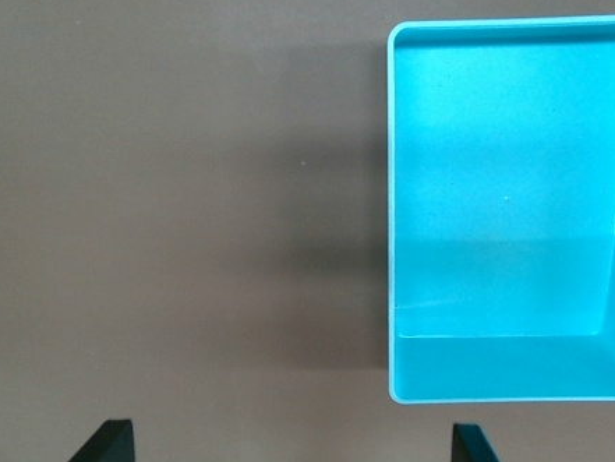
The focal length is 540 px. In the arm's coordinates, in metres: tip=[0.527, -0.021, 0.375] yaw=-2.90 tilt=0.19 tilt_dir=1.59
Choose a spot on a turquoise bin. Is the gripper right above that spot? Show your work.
Turquoise bin: pixel (551, 137)
Where the gripper would land: (334, 185)
Offset right in the image ≈ 0.202 m
Offset up in the image ≈ 0.044 m
Image right, in the arm's axes = (cos(yaw), sin(yaw)) = (cos(-2.90), sin(-2.90)) = (-0.971, -0.239)
Image up, in the arm's axes = (-sin(yaw), cos(yaw)) = (0.239, -0.971)
Move = offset right × image right + offset up × image up = 0.202 × (-0.971, -0.239) + 0.044 × (0.239, -0.971) = (-0.186, -0.091) m
Goal = tip + move = (0.527, -0.021) + (-0.186, -0.091) = (0.341, -0.112) m
Distance to move = √((-0.186)² + (-0.091)²) = 0.207 m
Lined up (within 0.02 m)? 0.207 ≥ 0.02, so no
